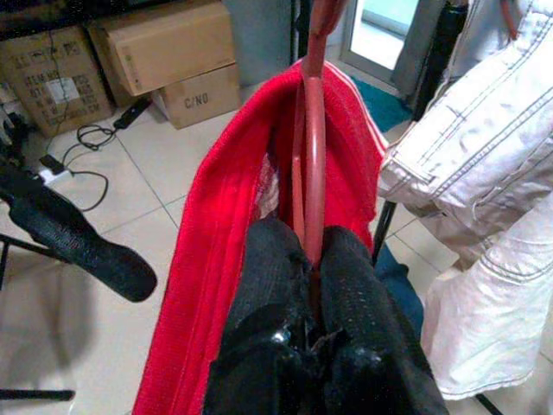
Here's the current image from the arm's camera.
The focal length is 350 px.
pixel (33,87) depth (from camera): 134.0cm.
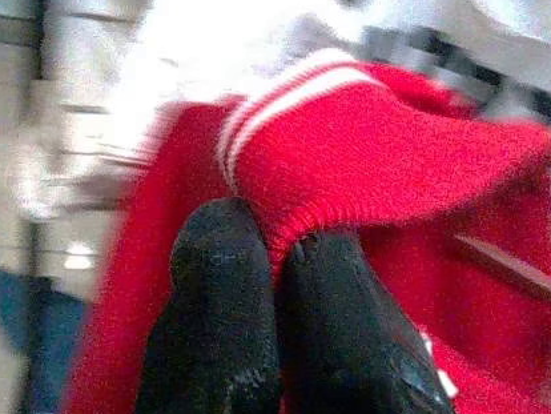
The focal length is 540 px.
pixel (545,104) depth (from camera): 54.3cm.
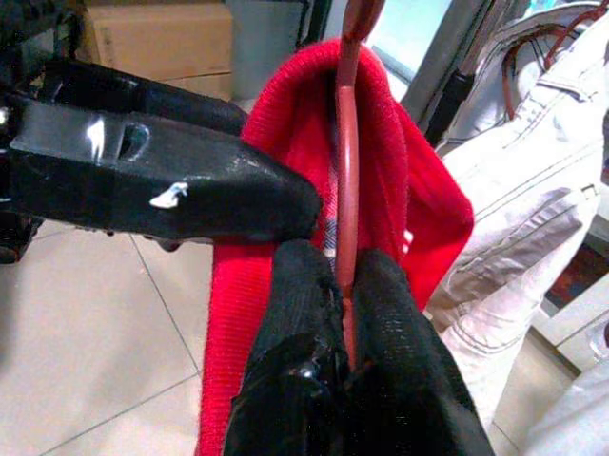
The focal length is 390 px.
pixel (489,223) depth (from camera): 35.1cm.
